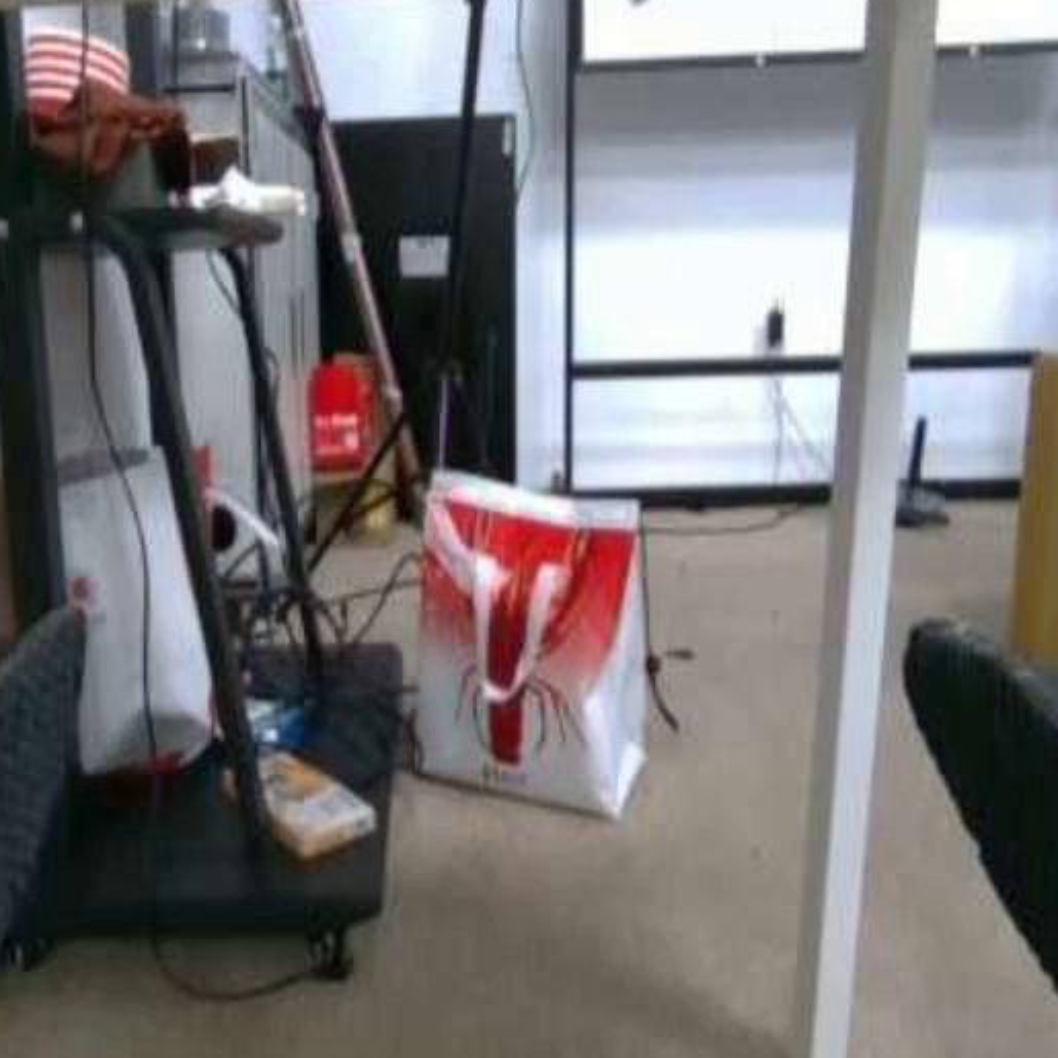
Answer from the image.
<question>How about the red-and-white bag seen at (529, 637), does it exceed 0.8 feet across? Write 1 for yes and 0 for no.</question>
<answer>1</answer>
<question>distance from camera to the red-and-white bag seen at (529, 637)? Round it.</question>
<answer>approximately 4 feet</answer>
